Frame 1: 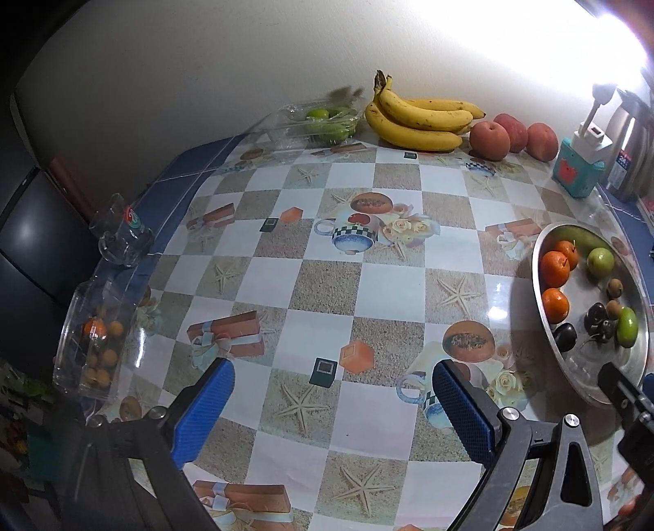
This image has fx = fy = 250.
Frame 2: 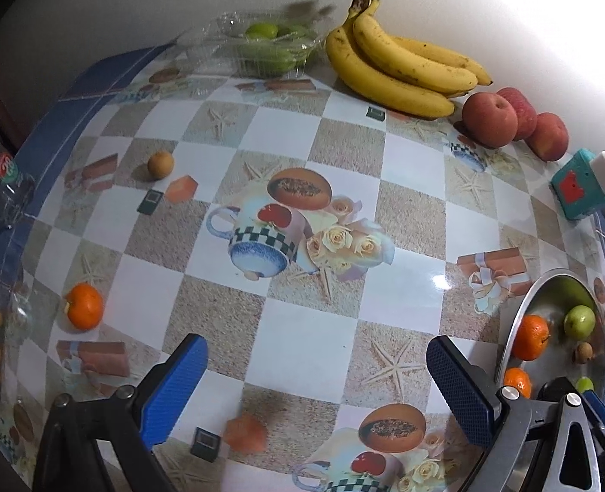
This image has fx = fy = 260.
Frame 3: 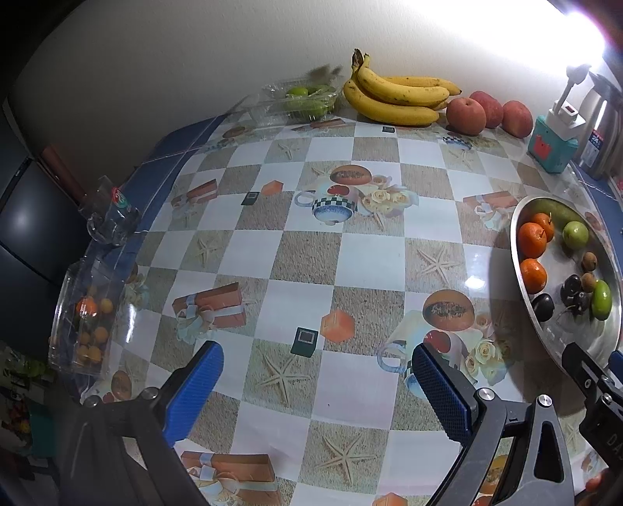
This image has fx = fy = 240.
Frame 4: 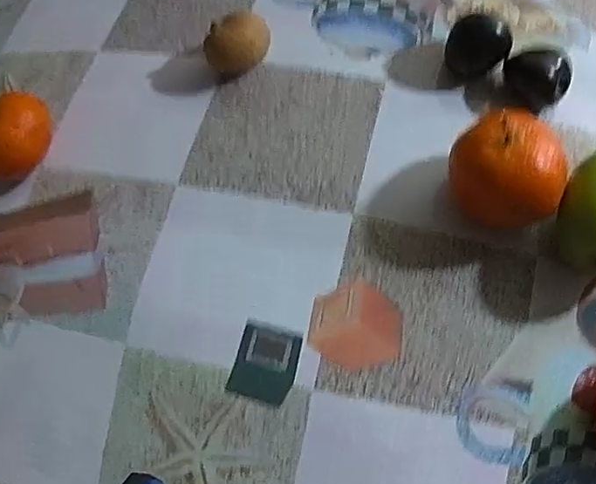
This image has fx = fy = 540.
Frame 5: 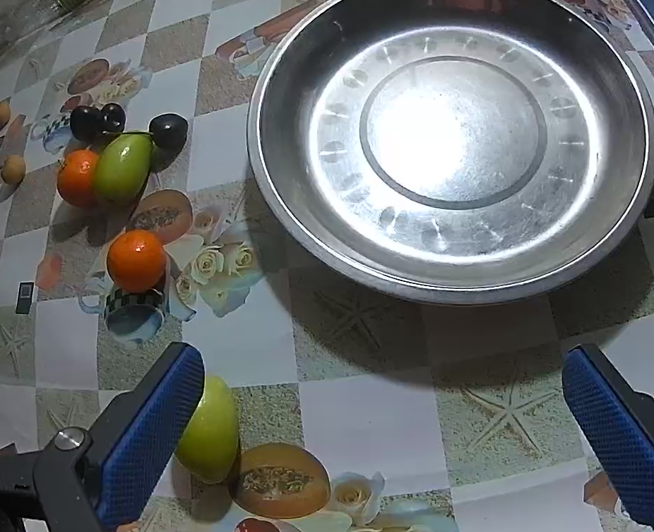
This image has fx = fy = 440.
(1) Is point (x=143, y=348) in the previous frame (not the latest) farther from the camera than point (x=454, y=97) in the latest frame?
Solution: no
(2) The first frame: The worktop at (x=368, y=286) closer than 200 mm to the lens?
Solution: no
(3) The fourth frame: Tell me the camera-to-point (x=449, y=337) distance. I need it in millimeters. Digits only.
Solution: 169
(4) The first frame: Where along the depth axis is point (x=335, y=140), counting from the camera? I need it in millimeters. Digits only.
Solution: 390
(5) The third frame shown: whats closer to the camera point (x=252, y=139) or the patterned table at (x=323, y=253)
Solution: patterned table at (x=323, y=253)
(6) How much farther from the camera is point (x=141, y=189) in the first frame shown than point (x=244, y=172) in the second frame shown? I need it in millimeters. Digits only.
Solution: 506
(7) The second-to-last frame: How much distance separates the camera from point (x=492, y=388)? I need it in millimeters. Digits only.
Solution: 161
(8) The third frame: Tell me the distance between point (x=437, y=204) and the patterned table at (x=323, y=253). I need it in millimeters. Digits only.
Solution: 149
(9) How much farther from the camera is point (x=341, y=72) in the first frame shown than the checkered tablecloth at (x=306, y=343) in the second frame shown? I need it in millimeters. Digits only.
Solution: 198
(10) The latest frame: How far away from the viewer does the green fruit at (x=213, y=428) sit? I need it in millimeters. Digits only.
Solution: 187
